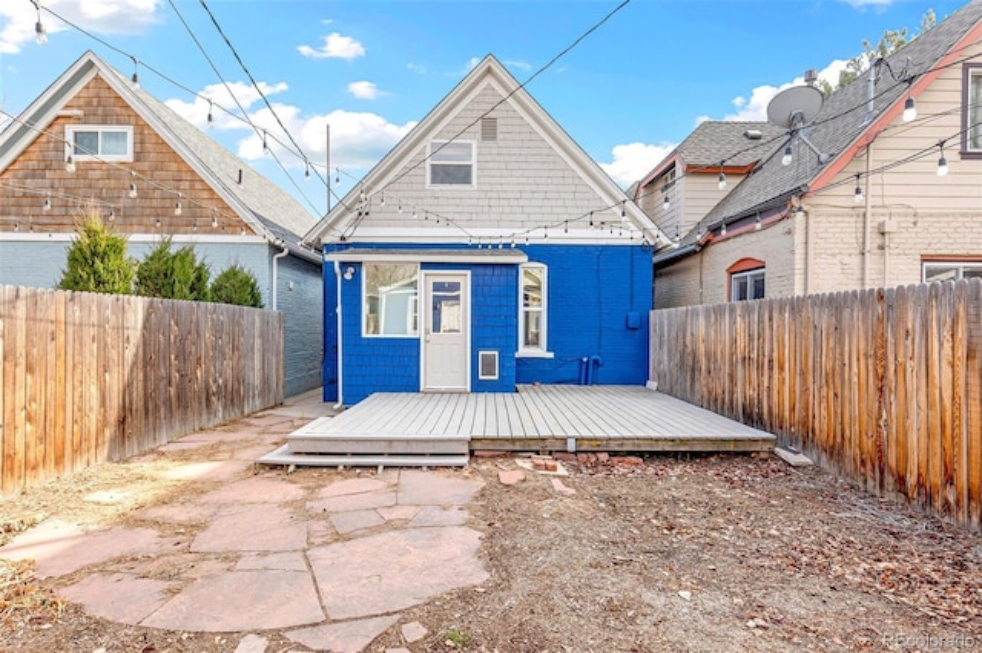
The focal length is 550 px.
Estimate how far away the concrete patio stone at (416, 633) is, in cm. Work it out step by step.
Opposite edges: (400, 631), (428, 631)
True size ≈ 13.6 cm
Size in pixels = 428 - 400 = 28 px
Depth = focal length · true size / size in pixels = 550 · 13.6 / 28 = 267.1 cm
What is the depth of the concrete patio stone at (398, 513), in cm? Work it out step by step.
Opposite edges: (376, 511), (419, 511)
True size ≈ 34.3 cm
Size in pixels = 419 - 376 = 43 px
Depth = focal length · true size / size in pixels = 550 · 34.3 / 43 = 438.7 cm
